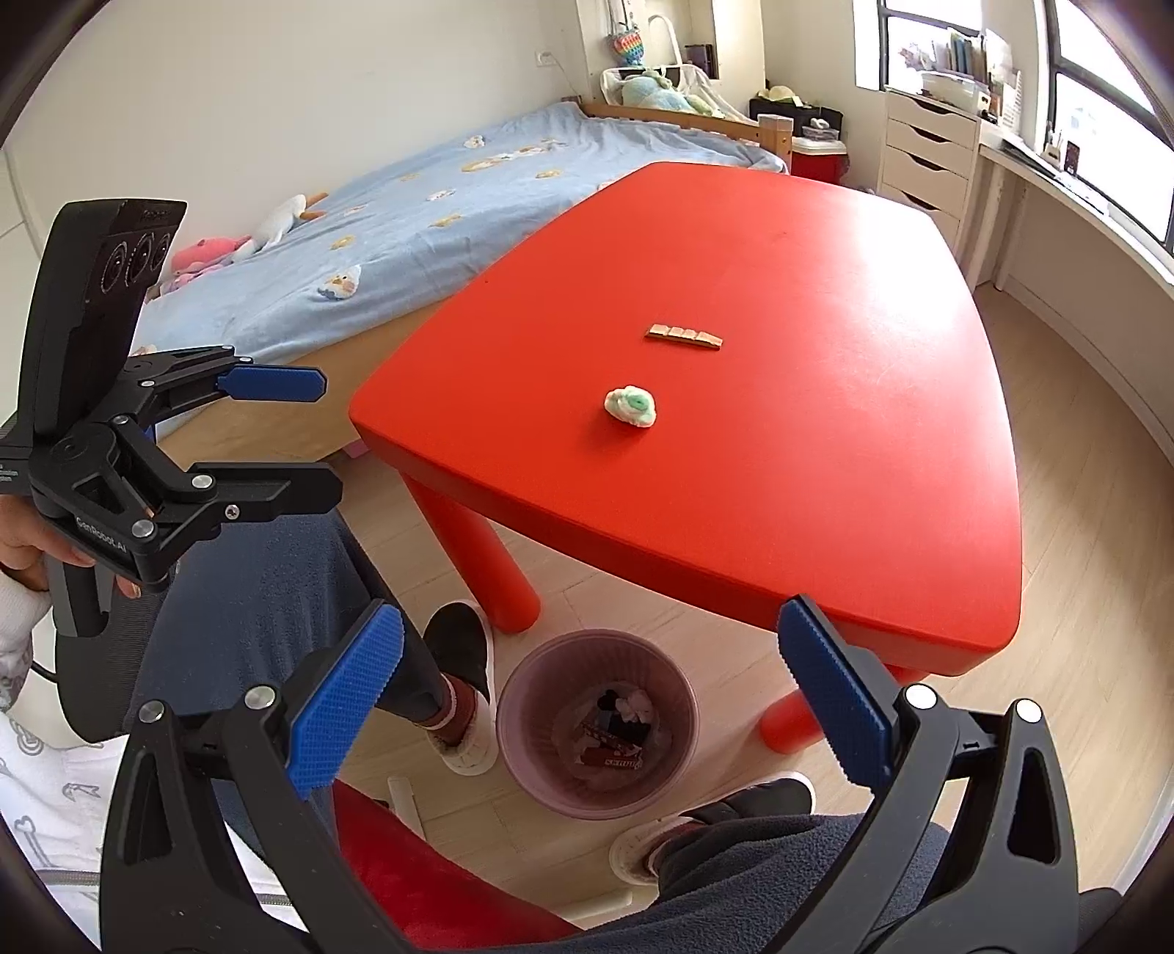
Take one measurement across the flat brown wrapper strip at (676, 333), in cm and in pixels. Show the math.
Physical size ≈ 5.9 cm
Edge pixels: (648, 328), (723, 343)
Size in the image = √((723 − 648)² + (343 − 328)²) = 76 px
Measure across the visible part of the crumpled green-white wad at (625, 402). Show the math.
Physical size ≈ 3.4 cm
Edge pixels: (606, 396), (656, 414)
Size in the image = √((656 − 606)² + (414 − 396)²) = 53 px
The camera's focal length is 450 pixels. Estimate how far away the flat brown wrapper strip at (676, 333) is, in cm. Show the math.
Depth = focal length × physical size / size in the image = 450 × 5.9 / 76 = 34.9 cm
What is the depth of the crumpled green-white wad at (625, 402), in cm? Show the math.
Depth = focal length × physical size / size in the image = 450 × 3.4 / 53 = 28.9 cm
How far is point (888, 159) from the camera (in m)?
0.96
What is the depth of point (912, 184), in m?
0.94
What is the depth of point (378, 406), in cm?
33.9
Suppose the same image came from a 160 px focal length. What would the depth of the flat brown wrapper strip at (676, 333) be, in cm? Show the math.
Depth = focal length × physical size / size in the image = 160 × 5.9 / 76 = 12.4 cm
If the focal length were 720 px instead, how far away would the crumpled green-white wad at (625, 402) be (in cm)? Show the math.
Depth = focal length × physical size / size in the image = 720 × 3.4 / 53 = 46.2 cm
